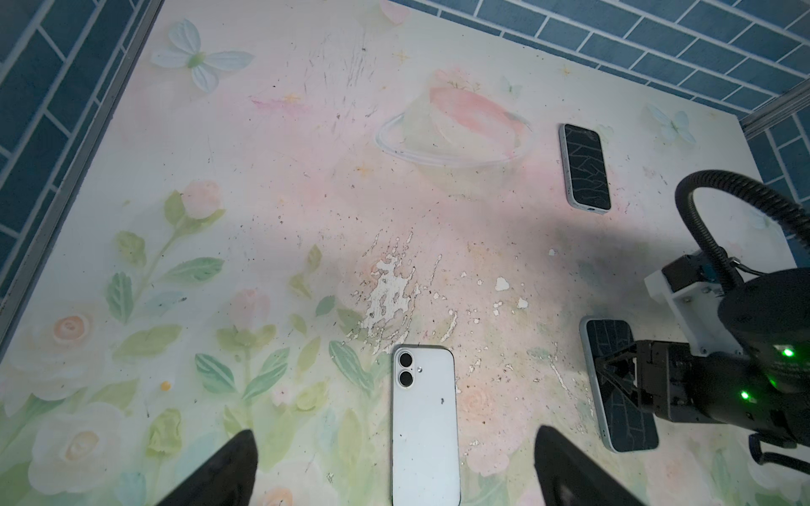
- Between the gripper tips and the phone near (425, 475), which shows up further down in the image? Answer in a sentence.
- The phone near (425, 475) is further down in the image.
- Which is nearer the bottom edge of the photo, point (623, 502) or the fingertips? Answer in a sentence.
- Point (623, 502) is nearer the bottom of the photo than the fingertips.
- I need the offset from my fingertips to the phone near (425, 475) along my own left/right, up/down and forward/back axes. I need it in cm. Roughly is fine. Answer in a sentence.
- Expressed in the hand's own frame, the displacement to the phone near (425, 475) is 4 centimeters to the right, 21 centimeters down and 11 centimeters forward.
